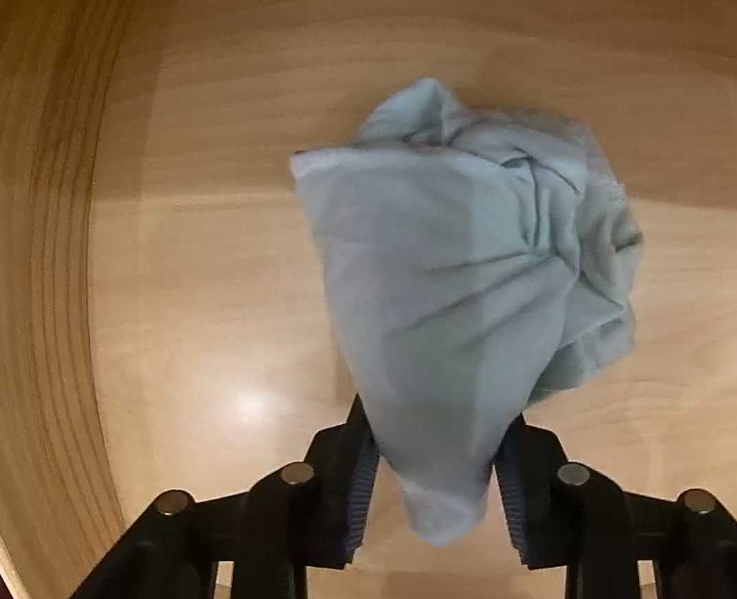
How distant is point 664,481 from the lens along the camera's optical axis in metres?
0.122

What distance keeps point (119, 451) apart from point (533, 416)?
0.528 feet

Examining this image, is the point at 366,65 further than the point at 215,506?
Yes

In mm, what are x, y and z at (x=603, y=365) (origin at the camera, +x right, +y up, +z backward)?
(65, -19, -105)

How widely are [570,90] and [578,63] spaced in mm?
12

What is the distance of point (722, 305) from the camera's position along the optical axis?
0.374 feet

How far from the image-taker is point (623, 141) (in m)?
0.115

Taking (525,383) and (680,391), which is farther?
(680,391)

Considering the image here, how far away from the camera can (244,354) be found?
0.137m

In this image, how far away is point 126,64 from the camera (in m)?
0.134

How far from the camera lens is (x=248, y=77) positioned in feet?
0.427

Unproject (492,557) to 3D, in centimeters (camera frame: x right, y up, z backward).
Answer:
(4.2, -9.7, -13.2)

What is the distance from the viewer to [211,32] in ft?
0.429

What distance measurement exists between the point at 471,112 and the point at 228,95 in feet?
0.276

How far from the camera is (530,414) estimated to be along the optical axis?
0.127 metres

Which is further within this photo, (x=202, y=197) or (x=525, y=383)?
(x=202, y=197)

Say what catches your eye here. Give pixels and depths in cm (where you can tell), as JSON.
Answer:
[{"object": "open wooden drawer", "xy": [27, 231]}, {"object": "crumpled pale blue underwear", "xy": [469, 259], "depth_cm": 9.2}]

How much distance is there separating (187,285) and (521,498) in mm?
121
